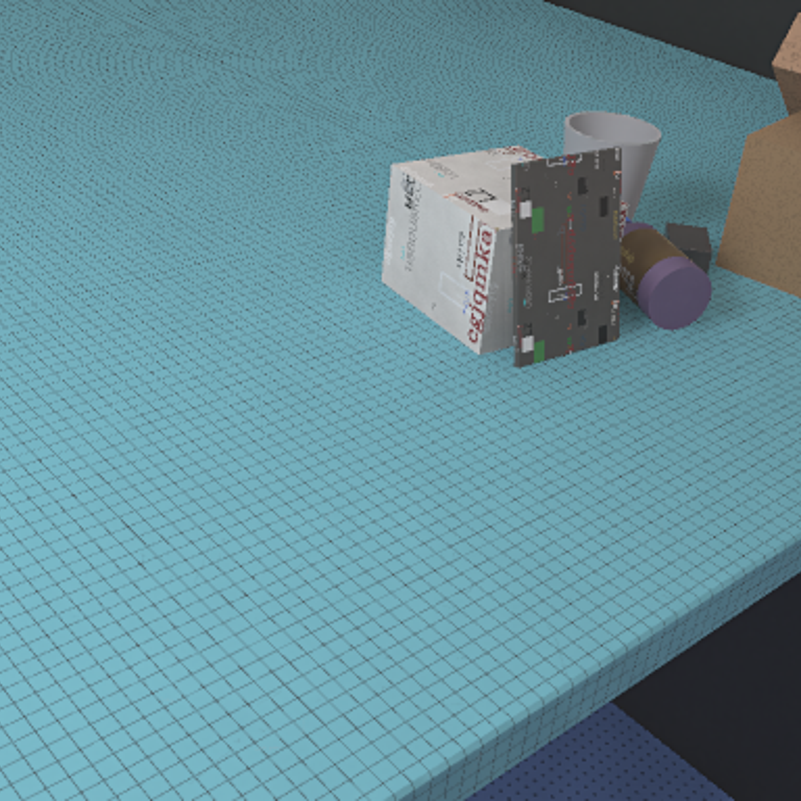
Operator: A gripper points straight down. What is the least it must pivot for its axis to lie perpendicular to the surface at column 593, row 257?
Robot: 76°
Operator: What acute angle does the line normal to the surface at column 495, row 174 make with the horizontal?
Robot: 90°
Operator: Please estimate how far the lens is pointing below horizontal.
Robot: 32°
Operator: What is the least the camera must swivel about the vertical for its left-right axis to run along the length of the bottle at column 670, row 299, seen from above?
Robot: 73°
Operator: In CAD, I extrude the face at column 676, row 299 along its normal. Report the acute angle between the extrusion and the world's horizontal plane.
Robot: 0°
